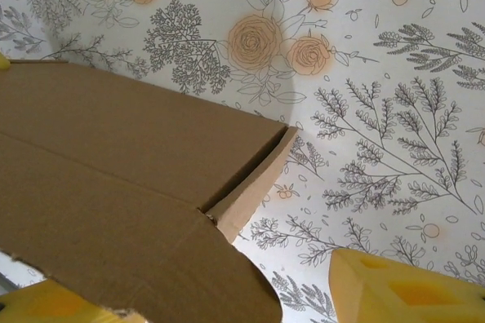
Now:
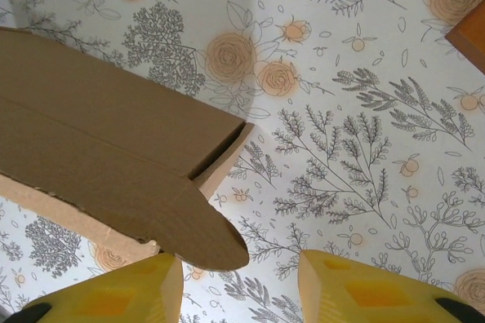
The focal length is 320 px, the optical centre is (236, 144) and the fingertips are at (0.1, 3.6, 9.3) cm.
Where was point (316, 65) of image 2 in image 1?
[352, 32]
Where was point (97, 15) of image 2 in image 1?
[117, 26]
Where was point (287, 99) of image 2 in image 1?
[323, 76]
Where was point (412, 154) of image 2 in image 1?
out of view
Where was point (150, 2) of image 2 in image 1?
[165, 2]
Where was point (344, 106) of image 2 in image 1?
[393, 73]
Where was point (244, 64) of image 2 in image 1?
[269, 46]
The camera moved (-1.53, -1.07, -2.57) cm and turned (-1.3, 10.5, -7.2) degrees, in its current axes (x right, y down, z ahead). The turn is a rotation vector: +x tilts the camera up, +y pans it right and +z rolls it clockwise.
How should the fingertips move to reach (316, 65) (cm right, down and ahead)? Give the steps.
Same point in image 1: (352, 32)
Lens distortion: small
Without the rotation = (352, 32) rotated by (1.3, -10.5, 7.2) degrees = (303, 41)
Disparity in y = 41 - 65 = -24 px
Pixels from centre = 41 - 144 = -103 px
Depth = (focal length * move down - pixels from centre * move ahead) / disparity = (320 * (-1.07) - (-103) * (-2.57)) / (-24) = (-342.4 - 264.71) / (-24) = -607.11 / (-24) = 25.3 cm
Right of the camera = (x - centre x) * depth / focal length = (316 - 236) * 25.3 / 320 = 6.3 cm
Down from the camera = (y - centre y) * depth / focal length = (65 - 144) * 25.3 / 320 = -6.2 cm
Offset = (right, down, depth) - fingertips = (6.3, -6.2, 25.3) - (0.1, 3.6, 9.3) = (6.2, -9.8, 16.0) cm
Between the fingers? no
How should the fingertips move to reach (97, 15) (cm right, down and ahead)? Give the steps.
Same point in image 1: (117, 26)
Lens distortion: small
Without the rotation = (117, 26) rotated by (1.3, -10.5, 7.2) degrees = (62, -12)
Disparity in x = 62 - 97 = -35 px
Pixels from centre = 62 - 236 = -174 px
Depth = (focal length * move right - pixels from centre * move ahead) / disparity = (320 * (-1.53) - (-174) * (-2.57)) / (-35) = (-489.6 - 447.18) / (-35) = -936.78 / (-35) = 26.8 cm
Right of the camera ~ -11.8 cm
Down from the camera ~ -10.9 cm
Offset = (right, down, depth) - fingertips = (-11.8, -10.9, 26.8) - (0.1, 3.6, 9.3) = (-11.9, -14.5, 17.5) cm
Between the fingers? no
